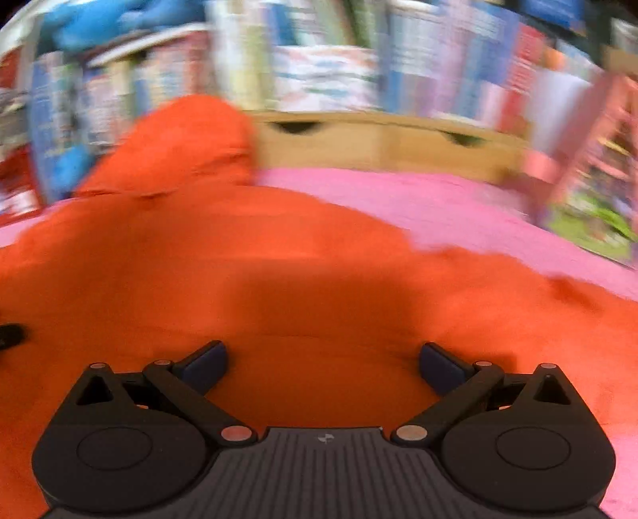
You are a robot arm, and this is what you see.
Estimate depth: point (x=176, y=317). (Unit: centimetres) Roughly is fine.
~16cm.

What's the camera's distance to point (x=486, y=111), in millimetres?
~370mm.

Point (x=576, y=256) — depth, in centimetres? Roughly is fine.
~25cm.

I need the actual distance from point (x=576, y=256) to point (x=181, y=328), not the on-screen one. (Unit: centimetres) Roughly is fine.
~38cm.

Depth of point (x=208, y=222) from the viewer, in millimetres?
~228mm.

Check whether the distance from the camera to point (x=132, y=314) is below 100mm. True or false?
False.

